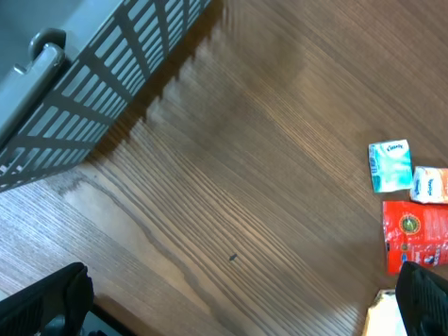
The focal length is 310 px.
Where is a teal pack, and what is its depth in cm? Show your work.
Pixel: (389, 159)
Edge pixels: (387, 141), (394, 190)
Span in the image = sqrt((394 - 387)^2 + (190 - 141)^2) = 49 px
Physical span ≈ 7.1 cm
Depth = focal length * physical span / span in the image = 310 * 7.1 / 49 = 44.9 cm
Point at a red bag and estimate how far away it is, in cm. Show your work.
Pixel: (434, 232)
Edge pixels: (435, 205), (439, 263)
Span in the image = sqrt((439 - 435)^2 + (263 - 205)^2) = 58 px
Physical span ≈ 8.8 cm
Depth = focal length * physical span / span in the image = 310 * 8.8 / 58 = 47.0 cm
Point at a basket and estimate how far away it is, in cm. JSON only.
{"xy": [29, 117], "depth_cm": 19.1}
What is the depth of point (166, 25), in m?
0.297
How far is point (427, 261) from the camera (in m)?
0.456
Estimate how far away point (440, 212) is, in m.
0.452
